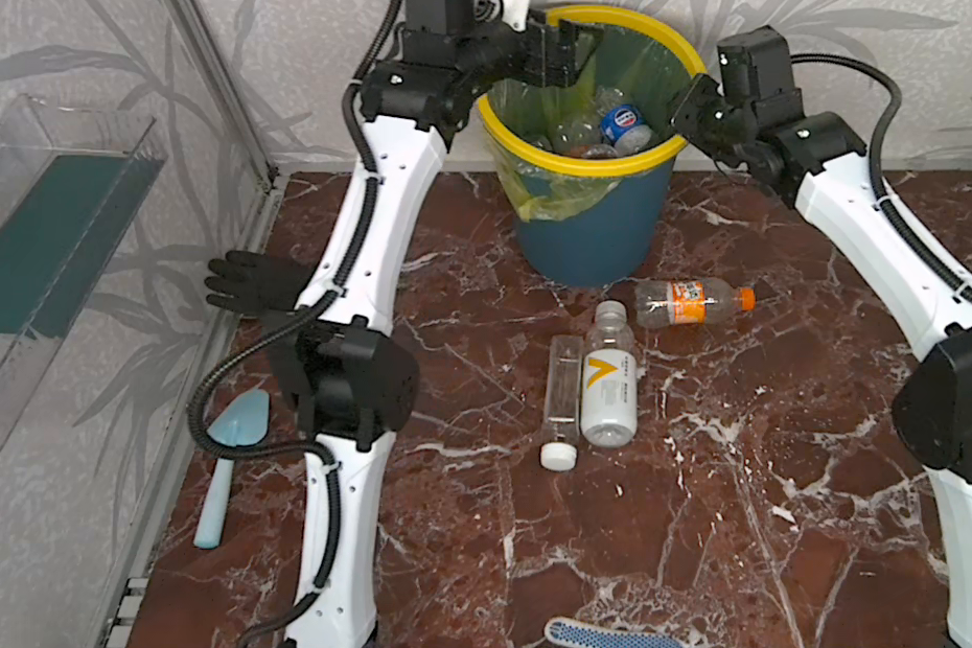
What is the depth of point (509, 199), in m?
0.924
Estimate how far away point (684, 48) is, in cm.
94.7
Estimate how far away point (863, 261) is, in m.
0.628
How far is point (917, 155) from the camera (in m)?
1.291
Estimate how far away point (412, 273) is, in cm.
111.2
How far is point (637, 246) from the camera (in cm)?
113.4
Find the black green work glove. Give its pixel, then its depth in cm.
(252, 283), 108.2 cm
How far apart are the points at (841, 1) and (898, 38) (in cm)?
11.2
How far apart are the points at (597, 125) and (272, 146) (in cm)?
56.6
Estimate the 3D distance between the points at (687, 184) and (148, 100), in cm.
76.4
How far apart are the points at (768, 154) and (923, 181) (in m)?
0.679
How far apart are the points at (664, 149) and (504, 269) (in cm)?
36.9
